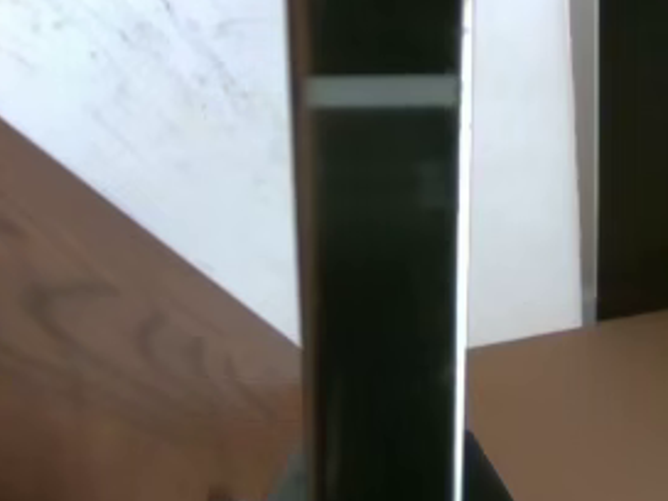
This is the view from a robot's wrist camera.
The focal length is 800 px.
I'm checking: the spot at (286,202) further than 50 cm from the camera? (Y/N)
Y
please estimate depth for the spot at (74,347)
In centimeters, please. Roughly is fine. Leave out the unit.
56
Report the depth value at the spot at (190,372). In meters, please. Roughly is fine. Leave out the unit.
0.73
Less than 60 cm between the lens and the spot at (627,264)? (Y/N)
N
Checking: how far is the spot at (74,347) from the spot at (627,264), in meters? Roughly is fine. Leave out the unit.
0.76
